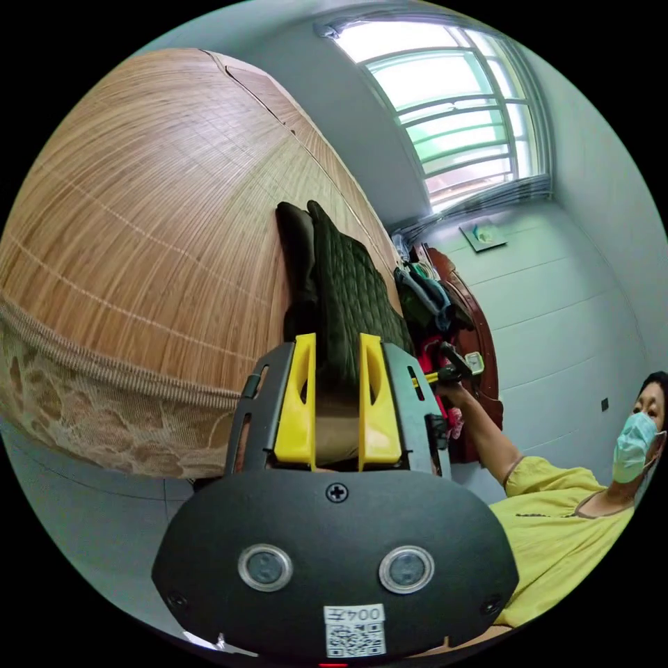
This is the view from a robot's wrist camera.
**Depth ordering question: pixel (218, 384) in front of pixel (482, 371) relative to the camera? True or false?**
True

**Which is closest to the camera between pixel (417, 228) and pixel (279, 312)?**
pixel (279, 312)

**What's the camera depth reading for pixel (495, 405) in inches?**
49.4

